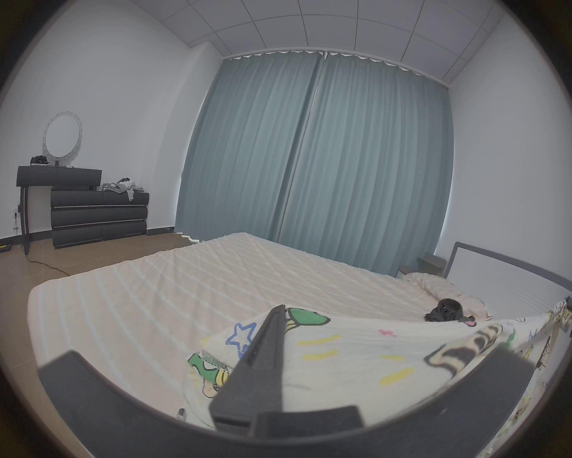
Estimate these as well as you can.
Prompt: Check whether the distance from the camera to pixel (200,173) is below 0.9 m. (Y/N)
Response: N.

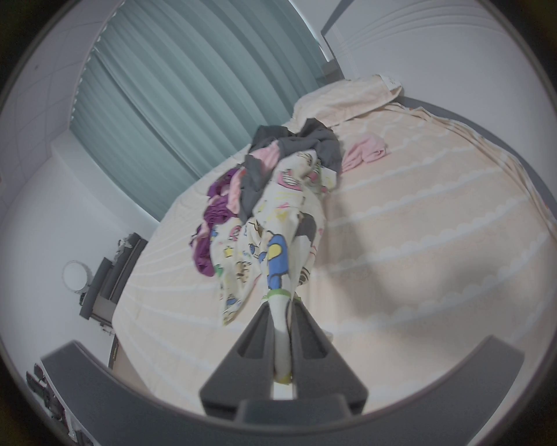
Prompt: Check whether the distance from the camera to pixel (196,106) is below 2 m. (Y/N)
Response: Y.

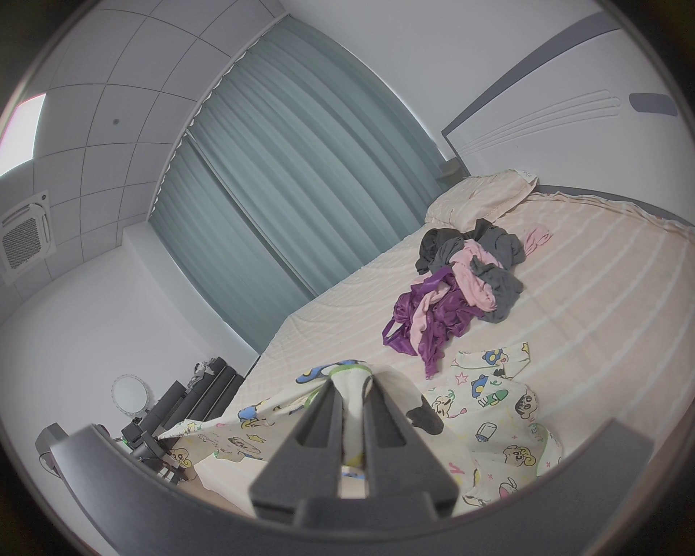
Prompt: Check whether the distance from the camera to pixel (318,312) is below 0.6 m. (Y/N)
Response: N.

